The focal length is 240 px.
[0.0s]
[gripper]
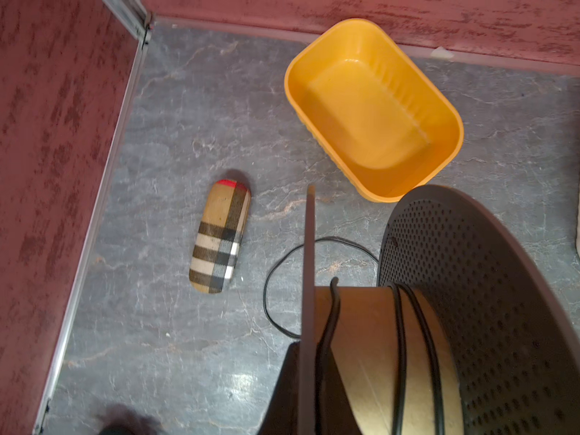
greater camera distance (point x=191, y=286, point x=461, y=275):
point x=191, y=286
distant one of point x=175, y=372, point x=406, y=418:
point x=175, y=372
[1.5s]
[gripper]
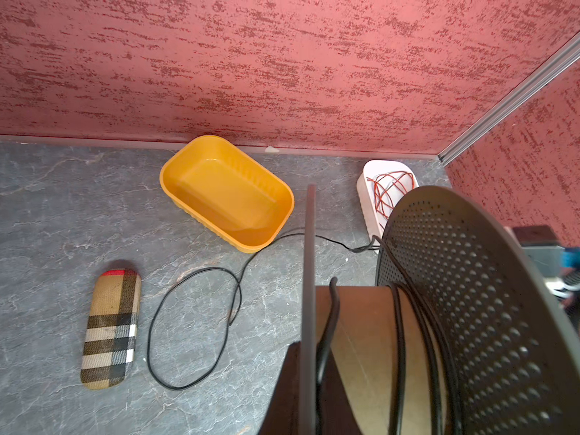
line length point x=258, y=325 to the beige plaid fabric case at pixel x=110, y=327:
22.6 centimeters
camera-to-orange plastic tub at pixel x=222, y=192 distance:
55.6 centimeters
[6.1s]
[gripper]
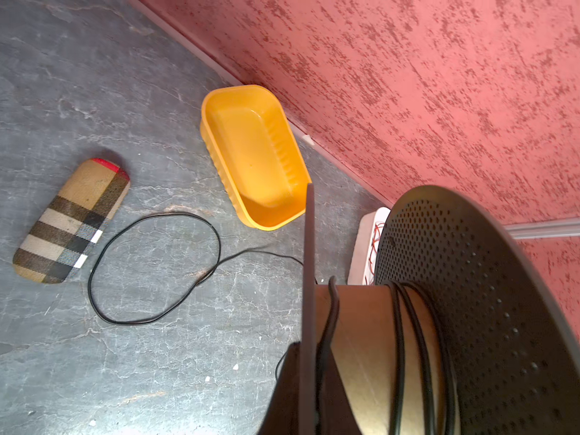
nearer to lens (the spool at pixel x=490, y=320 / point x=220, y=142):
the spool at pixel x=490, y=320
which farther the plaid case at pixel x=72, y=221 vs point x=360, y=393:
the plaid case at pixel x=72, y=221
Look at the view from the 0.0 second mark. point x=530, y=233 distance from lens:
33.9 centimeters
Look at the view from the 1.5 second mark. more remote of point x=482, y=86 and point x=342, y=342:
point x=482, y=86
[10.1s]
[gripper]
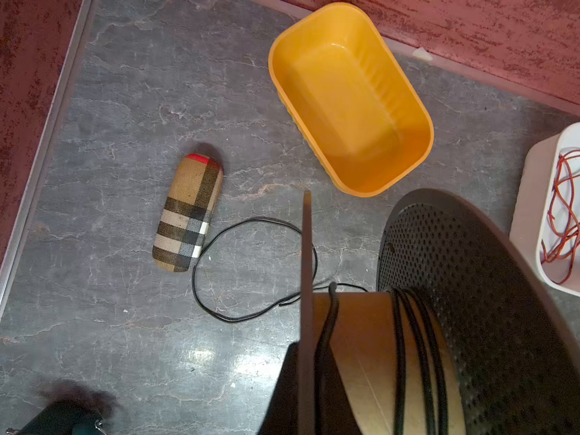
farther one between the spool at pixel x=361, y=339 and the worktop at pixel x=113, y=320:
the worktop
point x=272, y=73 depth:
33.0 centimeters
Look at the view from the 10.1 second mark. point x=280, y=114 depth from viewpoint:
39.5 centimeters
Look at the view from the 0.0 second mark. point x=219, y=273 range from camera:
36.0 centimeters
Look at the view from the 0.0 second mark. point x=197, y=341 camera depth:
38.5 centimeters
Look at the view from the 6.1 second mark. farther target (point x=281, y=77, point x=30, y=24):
point x=281, y=77
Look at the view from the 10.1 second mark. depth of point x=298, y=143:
39.5 centimeters
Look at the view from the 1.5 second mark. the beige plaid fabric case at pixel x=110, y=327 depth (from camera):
38.8 centimeters
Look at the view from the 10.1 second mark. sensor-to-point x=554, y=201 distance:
39.6 centimeters
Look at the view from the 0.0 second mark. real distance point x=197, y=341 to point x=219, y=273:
11.1 centimeters
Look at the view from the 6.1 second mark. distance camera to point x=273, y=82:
51.8 centimeters
